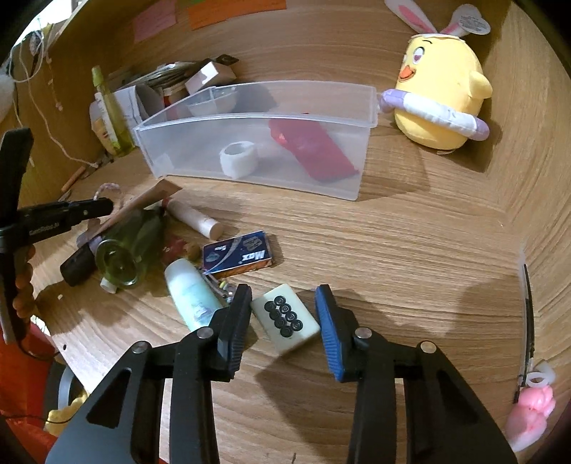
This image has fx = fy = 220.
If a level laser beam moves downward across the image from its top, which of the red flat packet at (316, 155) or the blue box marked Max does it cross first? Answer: the red flat packet
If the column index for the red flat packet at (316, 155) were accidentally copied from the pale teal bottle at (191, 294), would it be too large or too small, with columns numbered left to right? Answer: too small
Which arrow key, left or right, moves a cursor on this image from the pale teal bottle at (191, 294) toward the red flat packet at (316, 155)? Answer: right
